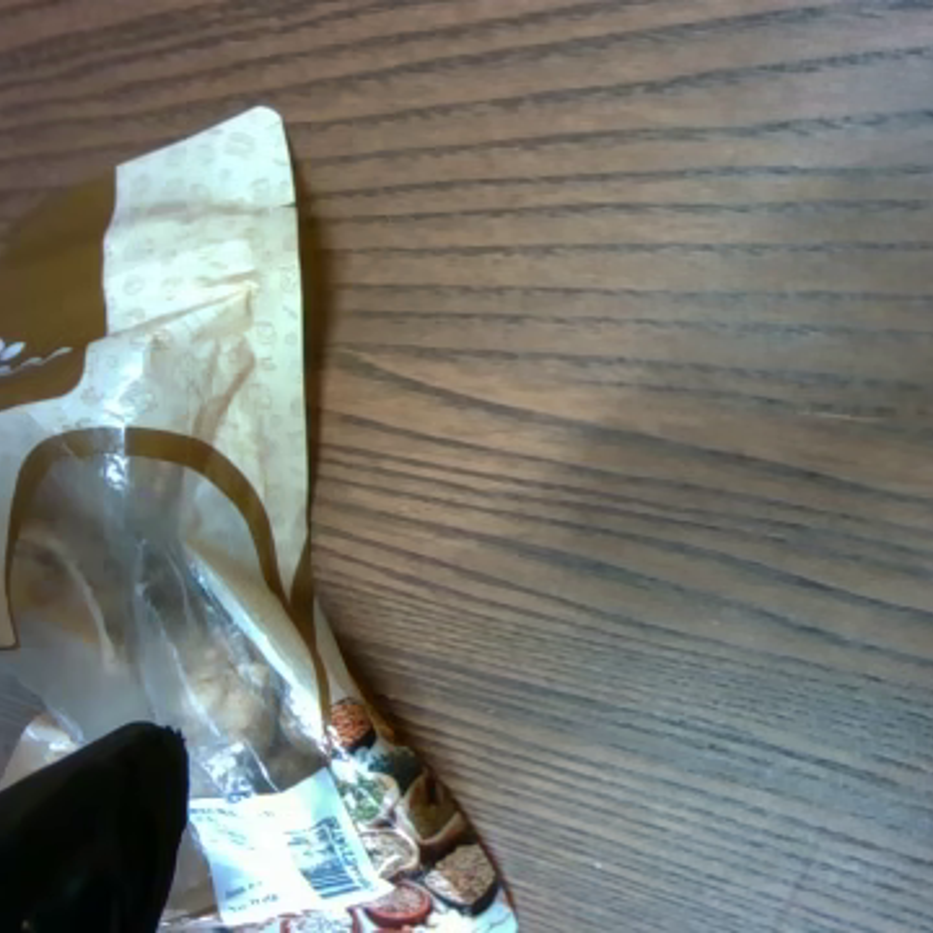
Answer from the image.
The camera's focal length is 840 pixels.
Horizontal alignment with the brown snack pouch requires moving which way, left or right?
left
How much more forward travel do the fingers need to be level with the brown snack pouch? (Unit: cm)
about 8.8 cm
